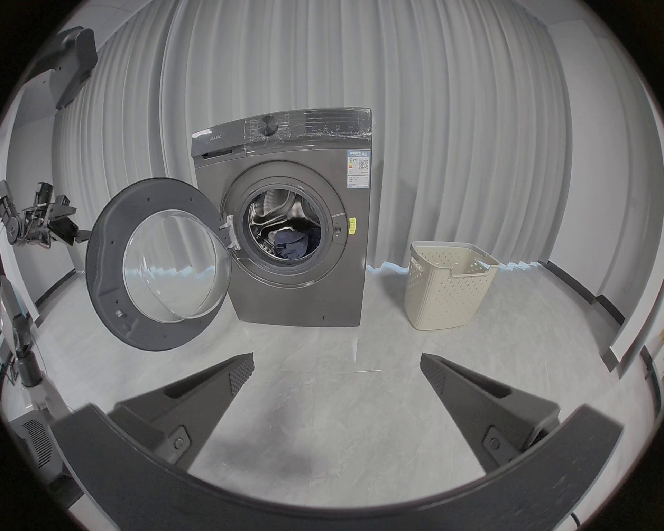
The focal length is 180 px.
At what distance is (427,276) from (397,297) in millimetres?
387

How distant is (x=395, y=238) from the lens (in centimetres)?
121.8

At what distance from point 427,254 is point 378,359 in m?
0.55

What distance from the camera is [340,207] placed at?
556mm

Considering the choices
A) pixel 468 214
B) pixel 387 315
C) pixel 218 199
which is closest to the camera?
pixel 218 199

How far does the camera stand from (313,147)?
46.0 centimetres

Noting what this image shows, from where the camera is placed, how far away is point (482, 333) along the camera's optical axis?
70.7 centimetres

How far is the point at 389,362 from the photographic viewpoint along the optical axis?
650mm

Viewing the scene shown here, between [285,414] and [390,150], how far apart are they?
1335mm

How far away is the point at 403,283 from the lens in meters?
1.12

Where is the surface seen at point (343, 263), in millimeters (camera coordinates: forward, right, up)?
(646, 42, 7)

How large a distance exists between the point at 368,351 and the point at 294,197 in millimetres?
674

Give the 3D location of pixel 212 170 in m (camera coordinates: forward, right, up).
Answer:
(0.492, -0.400, 0.317)

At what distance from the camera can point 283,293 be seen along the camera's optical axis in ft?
2.38

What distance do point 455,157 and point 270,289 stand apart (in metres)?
1.31

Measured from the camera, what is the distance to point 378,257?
4.113 feet

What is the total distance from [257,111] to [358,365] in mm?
1391

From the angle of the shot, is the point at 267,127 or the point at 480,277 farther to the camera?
the point at 480,277

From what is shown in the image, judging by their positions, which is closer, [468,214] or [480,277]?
[480,277]

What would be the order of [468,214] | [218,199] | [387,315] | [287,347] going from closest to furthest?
1. [218,199]
2. [287,347]
3. [387,315]
4. [468,214]

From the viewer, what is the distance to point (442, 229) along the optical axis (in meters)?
1.12

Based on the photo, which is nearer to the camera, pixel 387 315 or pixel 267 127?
pixel 267 127

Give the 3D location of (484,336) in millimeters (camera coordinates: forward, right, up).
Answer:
(687, 755, -352)
